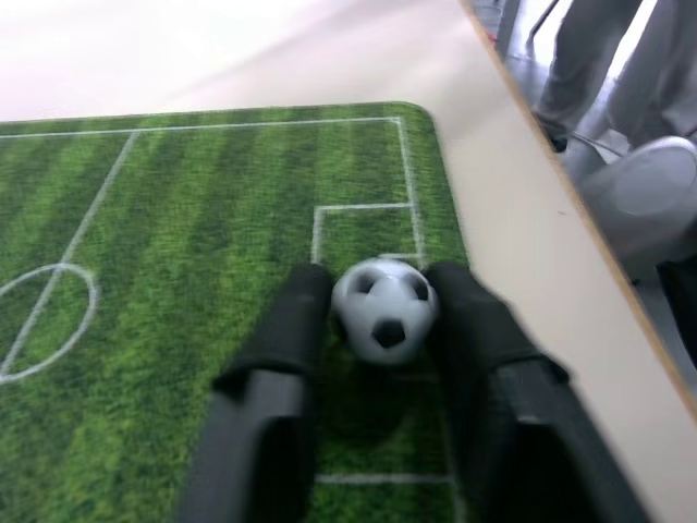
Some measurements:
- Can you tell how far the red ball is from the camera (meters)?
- I can't answer that: there isn't a red ball in the photo.
- Can the camera see the soccer ball right now? Answer yes or no.
- yes
